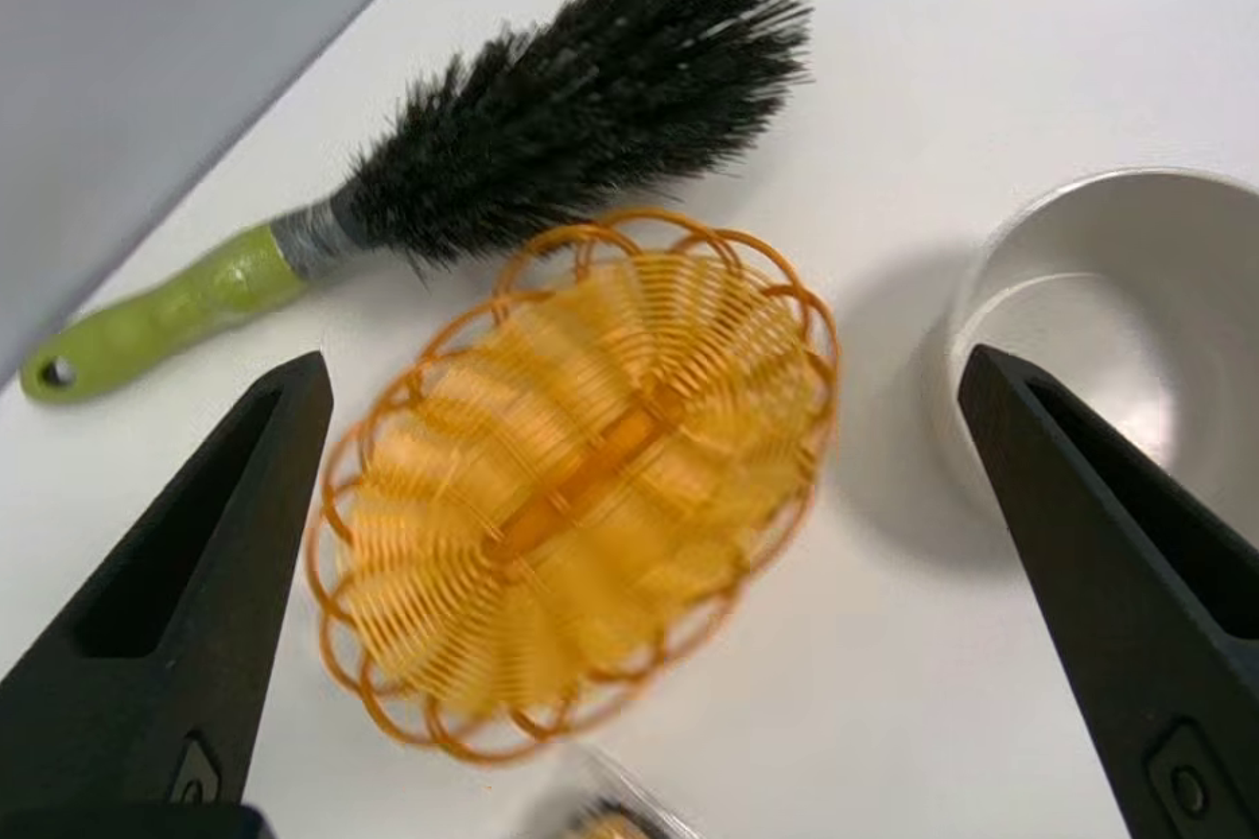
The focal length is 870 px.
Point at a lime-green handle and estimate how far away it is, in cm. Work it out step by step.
Pixel: (239, 283)
Edge pixels: (23, 388), (283, 257)
Size in the image = sqrt((283 - 23)**2 + (388 - 257)**2) = 291 px
Real size ~ 11.4 cm
Depth = focal length * real size / size in the image = 870 * 11.4 / 291 = 34.1 cm
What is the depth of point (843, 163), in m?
0.320
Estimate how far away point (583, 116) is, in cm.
26.2
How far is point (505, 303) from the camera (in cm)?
28.8
